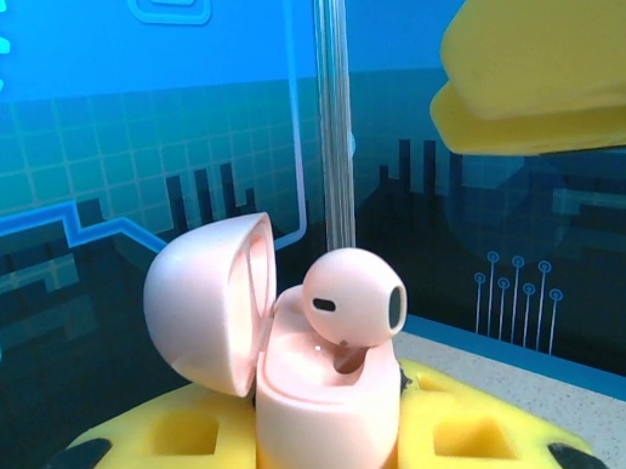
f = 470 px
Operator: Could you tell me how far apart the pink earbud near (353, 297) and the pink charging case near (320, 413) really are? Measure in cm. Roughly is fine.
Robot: approx. 2 centimeters
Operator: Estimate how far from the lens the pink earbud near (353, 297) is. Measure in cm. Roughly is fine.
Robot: approx. 7 centimeters
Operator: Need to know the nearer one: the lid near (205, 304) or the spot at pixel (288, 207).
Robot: the lid near (205, 304)
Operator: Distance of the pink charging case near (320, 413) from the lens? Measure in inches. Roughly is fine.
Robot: approx. 2 inches
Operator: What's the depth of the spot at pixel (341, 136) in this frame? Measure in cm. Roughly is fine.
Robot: approx. 79 centimeters
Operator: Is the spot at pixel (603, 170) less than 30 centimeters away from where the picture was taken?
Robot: no
